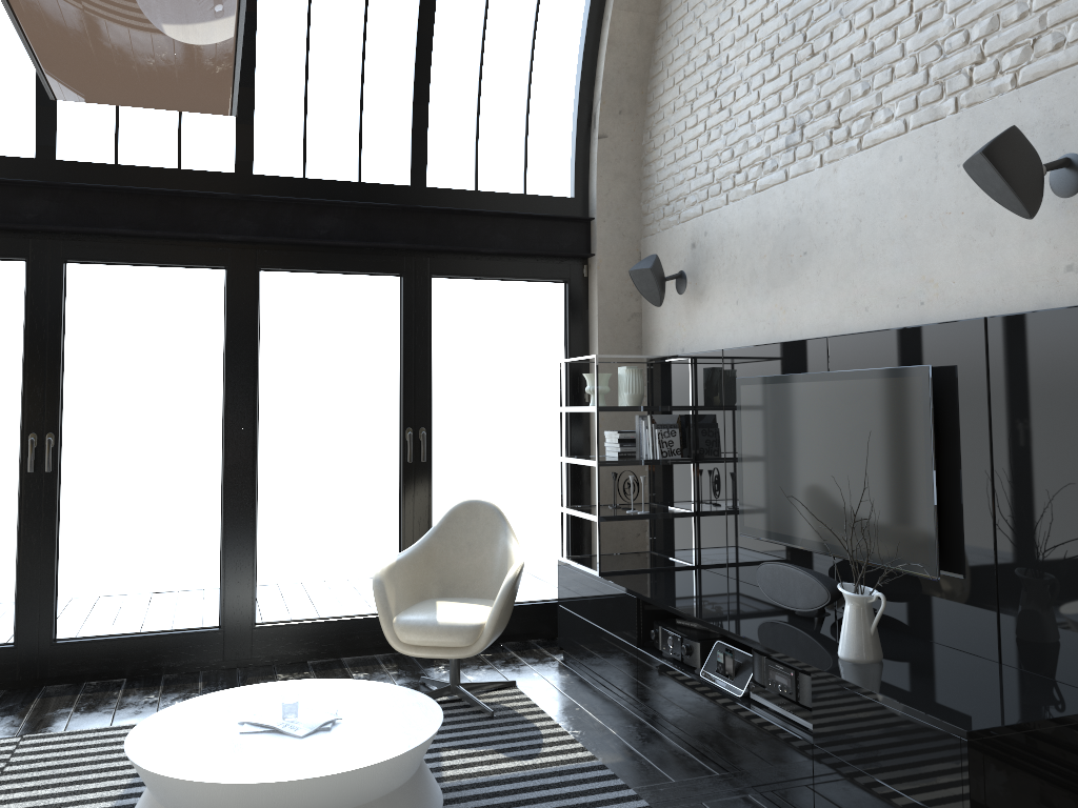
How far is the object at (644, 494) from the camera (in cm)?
507.8
